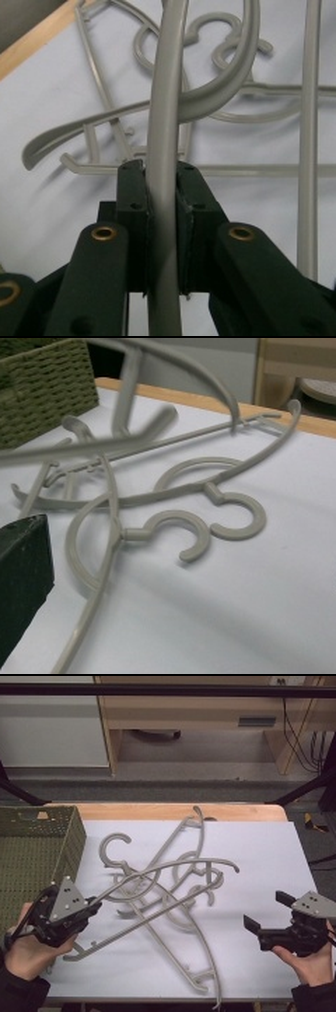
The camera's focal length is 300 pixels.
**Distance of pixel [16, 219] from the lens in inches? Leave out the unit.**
11.2

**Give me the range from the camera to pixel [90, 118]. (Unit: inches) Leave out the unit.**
11.5

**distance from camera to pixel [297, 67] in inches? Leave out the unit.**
13.0

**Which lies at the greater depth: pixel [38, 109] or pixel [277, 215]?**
pixel [38, 109]

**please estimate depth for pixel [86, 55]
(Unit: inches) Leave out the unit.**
15.6

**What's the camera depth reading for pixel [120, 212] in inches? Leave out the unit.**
3.0

